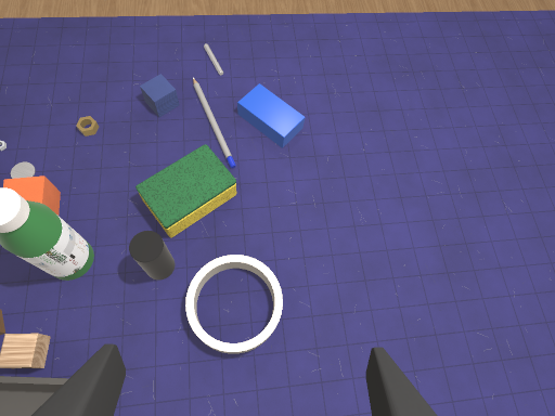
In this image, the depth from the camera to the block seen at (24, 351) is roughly 343 mm.
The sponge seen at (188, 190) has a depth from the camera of 407 mm.
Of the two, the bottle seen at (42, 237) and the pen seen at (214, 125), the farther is the pen.
